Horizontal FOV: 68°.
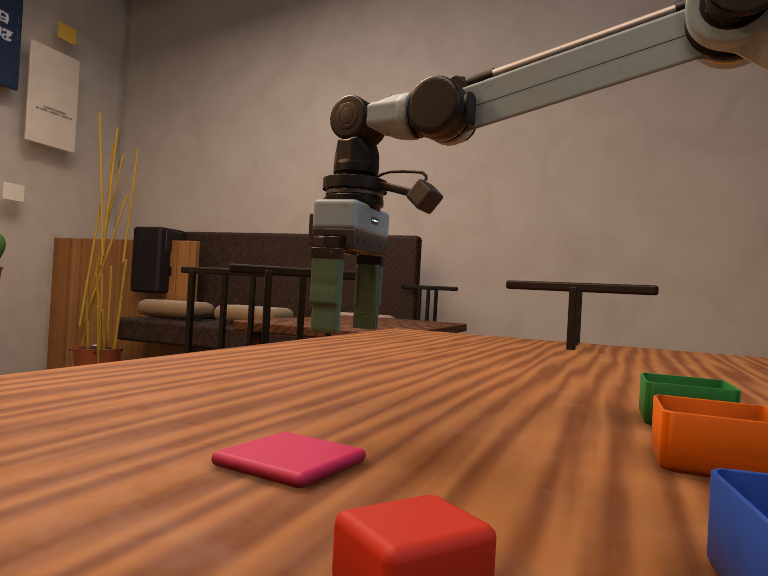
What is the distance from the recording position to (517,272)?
4.398 metres

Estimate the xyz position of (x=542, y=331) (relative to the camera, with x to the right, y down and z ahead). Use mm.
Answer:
(1209, 332, 4320)

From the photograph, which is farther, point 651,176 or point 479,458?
point 651,176

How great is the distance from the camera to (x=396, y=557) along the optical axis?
0.728 ft

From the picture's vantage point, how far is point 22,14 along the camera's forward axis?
4665 millimetres

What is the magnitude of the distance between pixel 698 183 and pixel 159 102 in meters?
4.917

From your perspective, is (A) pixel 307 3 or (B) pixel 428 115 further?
(A) pixel 307 3

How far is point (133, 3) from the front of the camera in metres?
5.853

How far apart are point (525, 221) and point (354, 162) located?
3.980m

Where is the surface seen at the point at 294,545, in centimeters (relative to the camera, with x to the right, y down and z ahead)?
(-4.7, 13.4, 29.5)

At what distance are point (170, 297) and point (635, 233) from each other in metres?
3.693

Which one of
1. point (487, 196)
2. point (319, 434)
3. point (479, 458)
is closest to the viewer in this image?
point (479, 458)

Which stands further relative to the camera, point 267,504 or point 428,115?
point 428,115

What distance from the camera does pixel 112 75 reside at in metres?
5.746

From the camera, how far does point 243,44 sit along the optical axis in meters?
5.357

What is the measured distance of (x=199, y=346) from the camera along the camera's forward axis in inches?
165.39

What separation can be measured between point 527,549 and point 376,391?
0.468 meters

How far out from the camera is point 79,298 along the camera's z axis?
16.718 ft

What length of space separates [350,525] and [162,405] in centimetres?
42.3

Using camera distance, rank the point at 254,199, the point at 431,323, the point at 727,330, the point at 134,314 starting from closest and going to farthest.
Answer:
the point at 431,323, the point at 727,330, the point at 134,314, the point at 254,199

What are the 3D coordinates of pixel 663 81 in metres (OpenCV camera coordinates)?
(2.008, -1.484, 4.069)

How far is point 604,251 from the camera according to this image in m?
4.179

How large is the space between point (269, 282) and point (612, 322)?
125.53 inches
